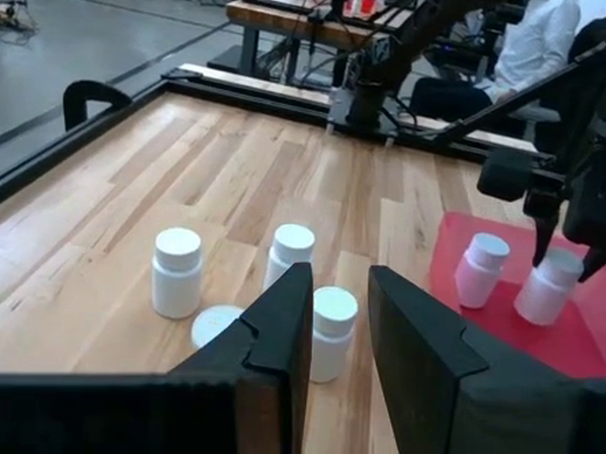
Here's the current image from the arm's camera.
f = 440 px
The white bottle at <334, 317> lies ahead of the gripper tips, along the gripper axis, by 17.5 cm.
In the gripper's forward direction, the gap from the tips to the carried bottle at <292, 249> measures 24.7 cm.
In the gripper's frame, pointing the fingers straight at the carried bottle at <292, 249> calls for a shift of 2.3 cm to the left and 10.4 cm down.
